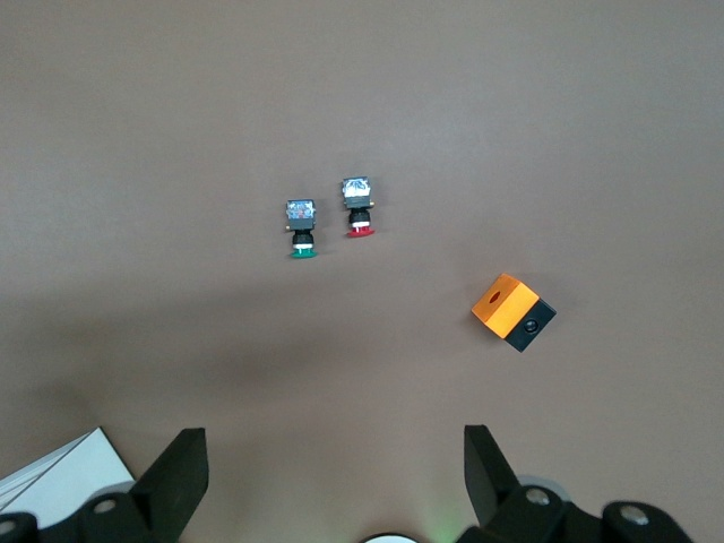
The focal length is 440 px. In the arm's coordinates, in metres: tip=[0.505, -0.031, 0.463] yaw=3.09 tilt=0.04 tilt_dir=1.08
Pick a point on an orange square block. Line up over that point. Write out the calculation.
Orange square block: pixel (511, 311)
Going straight down, the gripper lands at: (360, 264)
Gap right in the picture ≈ 0.196 m
Gap up in the picture ≈ -0.054 m
Picture right, in the arm's axes = (cos(yaw), sin(yaw)) = (cos(3.09), sin(3.09)) = (-0.999, 0.052)
Picture up, in the arm's axes = (-sin(yaw), cos(yaw)) = (-0.052, -0.999)
Move = gap right × picture right + gap up × picture up = 0.196 × (-0.999, 0.052) + (-0.054) × (-0.052, -0.999) = (-0.193, 0.064) m
New position = tip + move = (0.505, -0.031) + (-0.193, 0.064) = (0.312, 0.033) m
Length of the move = √((-0.193)² + 0.064²) = 0.203 m
Lined up before the move (within 0.02 m)? 0.203 ≥ 0.02, so no
